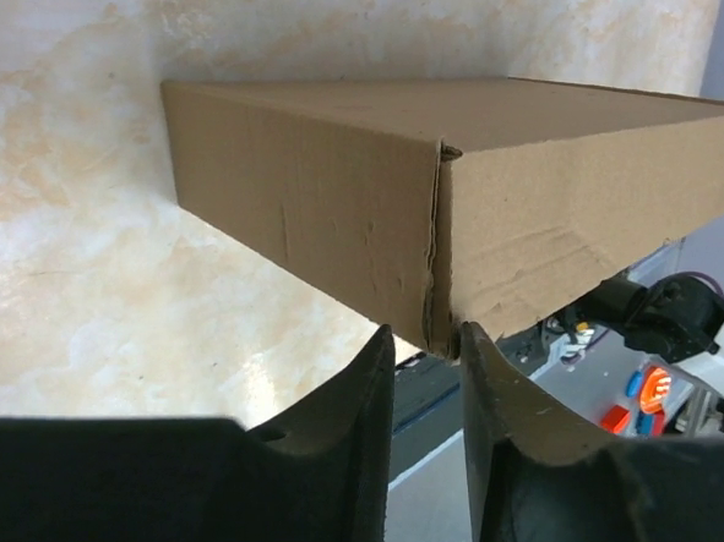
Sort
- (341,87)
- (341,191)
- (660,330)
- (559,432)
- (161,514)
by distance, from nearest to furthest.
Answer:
(161,514)
(559,432)
(341,191)
(341,87)
(660,330)

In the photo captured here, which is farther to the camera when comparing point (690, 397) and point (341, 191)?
point (690, 397)

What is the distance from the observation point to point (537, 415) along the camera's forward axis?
0.08 meters

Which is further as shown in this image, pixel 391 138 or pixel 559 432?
pixel 391 138

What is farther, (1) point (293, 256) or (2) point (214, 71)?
(2) point (214, 71)

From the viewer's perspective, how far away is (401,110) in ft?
0.61

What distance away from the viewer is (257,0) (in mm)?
269

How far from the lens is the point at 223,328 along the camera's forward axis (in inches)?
12.79

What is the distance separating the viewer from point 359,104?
19.5cm

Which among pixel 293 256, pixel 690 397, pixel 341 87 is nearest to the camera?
pixel 293 256

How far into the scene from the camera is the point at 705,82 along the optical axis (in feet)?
2.17

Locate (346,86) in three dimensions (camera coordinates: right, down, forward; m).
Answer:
(-0.008, -0.096, 0.278)

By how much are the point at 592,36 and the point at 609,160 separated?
0.35 meters

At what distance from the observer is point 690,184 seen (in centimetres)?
22.9

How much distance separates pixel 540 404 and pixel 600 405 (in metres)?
0.82

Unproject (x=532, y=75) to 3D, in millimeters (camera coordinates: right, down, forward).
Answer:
(141, -162, 421)

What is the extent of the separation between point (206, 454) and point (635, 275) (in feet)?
2.57

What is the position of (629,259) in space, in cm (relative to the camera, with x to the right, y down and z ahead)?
(11.3, -0.5, 21.2)

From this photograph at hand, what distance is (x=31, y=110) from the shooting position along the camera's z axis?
0.758 ft

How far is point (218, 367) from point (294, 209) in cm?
17.4

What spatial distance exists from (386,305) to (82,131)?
167mm

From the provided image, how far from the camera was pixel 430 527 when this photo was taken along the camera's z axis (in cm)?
56.7

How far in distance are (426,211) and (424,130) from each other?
2.5 centimetres
